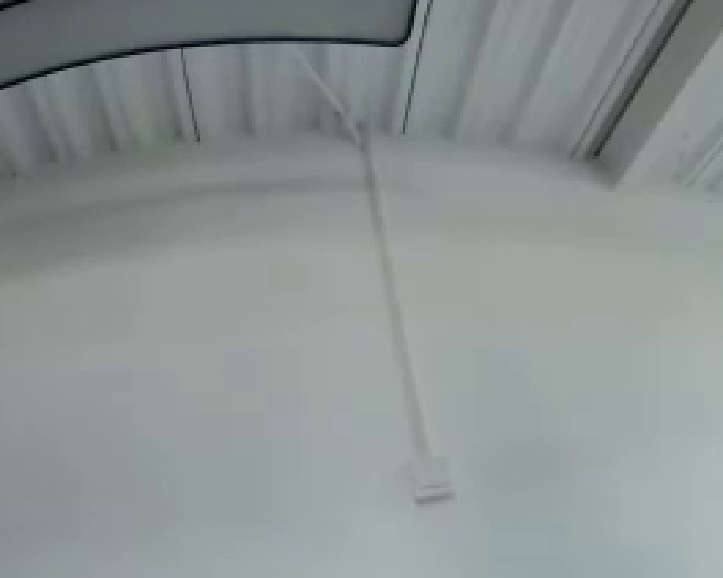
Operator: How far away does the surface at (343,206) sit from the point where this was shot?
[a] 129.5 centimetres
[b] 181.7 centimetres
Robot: a
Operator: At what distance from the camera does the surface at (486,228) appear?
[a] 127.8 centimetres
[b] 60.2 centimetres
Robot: a
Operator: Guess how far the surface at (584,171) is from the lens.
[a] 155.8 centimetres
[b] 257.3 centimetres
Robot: a
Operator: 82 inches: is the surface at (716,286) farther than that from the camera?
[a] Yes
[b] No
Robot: b
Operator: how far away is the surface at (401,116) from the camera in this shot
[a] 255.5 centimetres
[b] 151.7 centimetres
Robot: b
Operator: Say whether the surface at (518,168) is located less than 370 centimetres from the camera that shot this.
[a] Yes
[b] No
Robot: a
